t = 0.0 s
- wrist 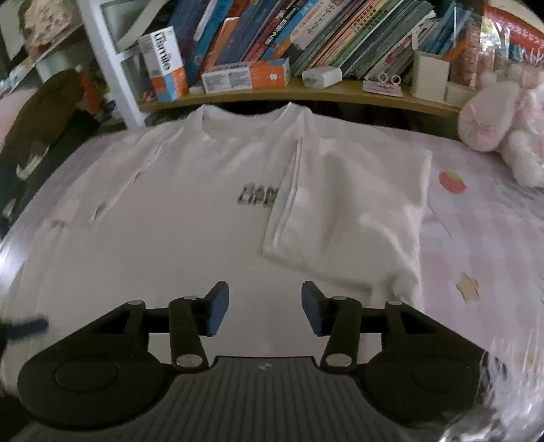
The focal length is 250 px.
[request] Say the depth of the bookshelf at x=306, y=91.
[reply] I'd estimate 348 mm.
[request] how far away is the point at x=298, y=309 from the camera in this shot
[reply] Looks like 176 mm.
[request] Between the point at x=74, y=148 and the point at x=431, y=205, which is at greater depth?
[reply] The point at x=74, y=148, I'd say.
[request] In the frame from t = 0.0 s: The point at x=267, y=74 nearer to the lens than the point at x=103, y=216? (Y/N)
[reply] N
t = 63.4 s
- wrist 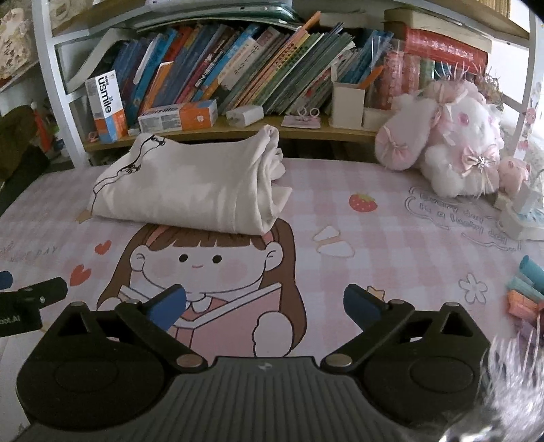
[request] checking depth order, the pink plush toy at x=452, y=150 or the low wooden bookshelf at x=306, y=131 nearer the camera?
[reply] the pink plush toy
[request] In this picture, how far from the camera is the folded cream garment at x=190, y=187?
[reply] The depth is 269 mm.
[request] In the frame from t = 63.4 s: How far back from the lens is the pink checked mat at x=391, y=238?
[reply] Estimated at 261 mm.
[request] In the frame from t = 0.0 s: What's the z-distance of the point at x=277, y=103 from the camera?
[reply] Depth: 410 mm.
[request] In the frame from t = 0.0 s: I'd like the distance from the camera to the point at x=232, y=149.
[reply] 321 mm from the camera.
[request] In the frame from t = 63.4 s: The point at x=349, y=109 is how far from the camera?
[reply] 368 mm.
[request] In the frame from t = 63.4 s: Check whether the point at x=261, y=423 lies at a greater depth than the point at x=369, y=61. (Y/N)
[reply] N
